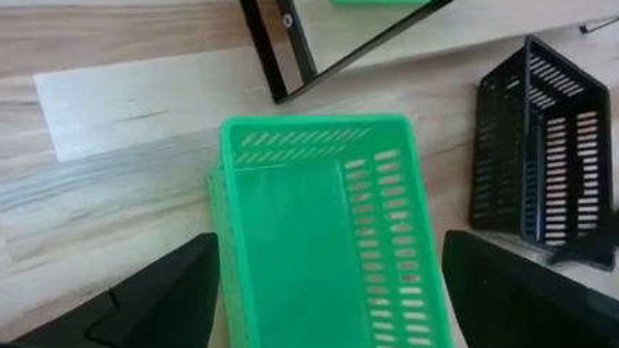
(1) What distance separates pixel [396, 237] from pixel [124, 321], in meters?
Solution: 0.223 m
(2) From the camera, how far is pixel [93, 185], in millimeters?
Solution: 217 mm
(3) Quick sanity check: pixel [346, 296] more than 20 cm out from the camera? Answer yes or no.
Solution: yes
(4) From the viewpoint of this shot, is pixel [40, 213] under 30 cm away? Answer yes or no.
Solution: yes
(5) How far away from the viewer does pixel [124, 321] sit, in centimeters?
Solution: 6.3 cm
